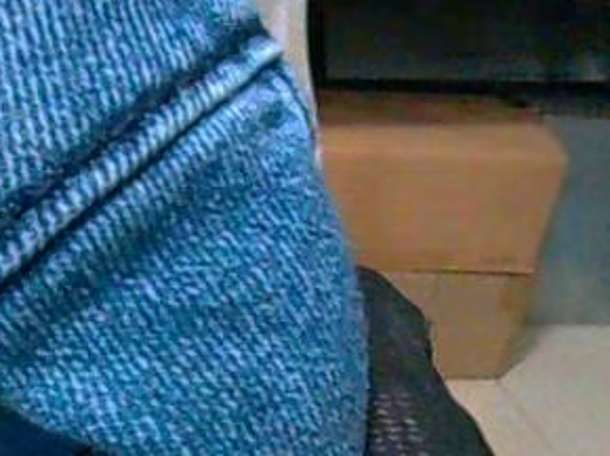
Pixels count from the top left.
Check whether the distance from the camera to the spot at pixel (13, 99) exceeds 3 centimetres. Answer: Yes.
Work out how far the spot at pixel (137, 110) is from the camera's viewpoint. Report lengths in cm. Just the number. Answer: 6
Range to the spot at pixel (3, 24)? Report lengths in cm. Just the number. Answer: 6
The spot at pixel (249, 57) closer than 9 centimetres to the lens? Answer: Yes.
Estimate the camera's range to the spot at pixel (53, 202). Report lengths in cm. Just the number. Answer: 6
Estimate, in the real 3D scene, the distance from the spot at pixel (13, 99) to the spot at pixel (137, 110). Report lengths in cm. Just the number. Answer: 1
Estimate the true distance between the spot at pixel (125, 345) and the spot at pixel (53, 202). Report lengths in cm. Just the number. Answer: 1
